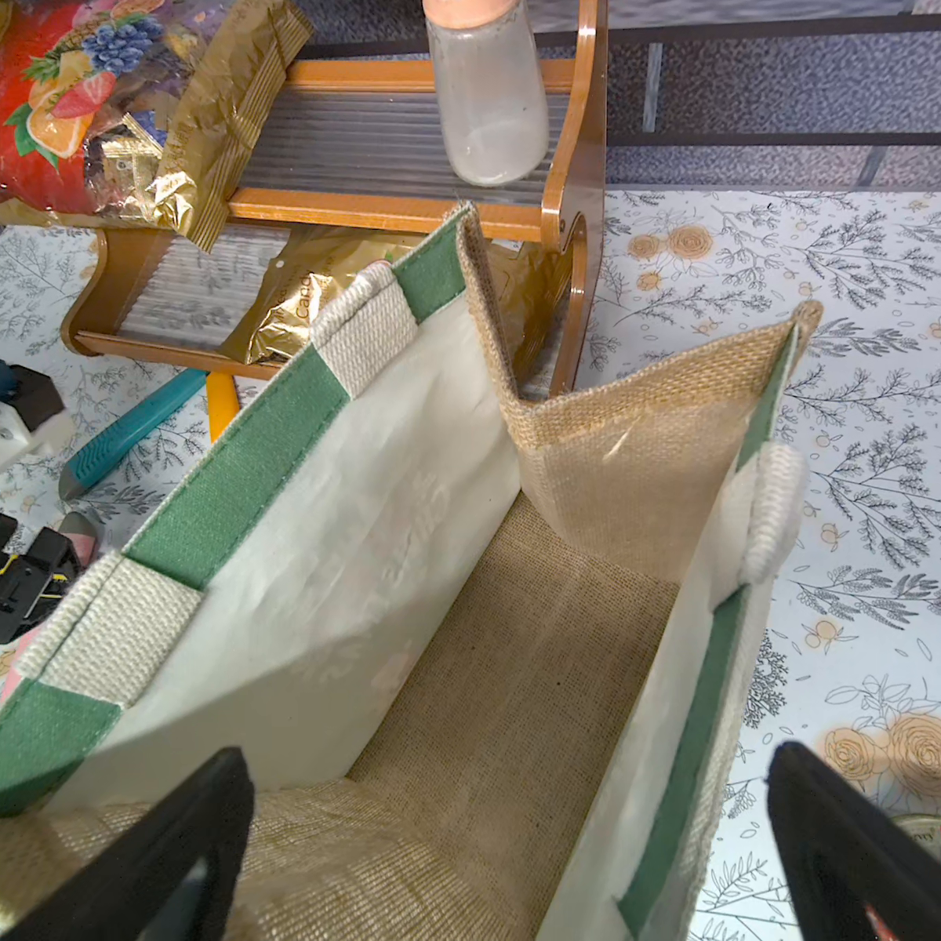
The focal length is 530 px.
tcp to the pouch near (x=314, y=529) along the approach axis, how far
(Unit: centimetres) Approximately 12.9 cm
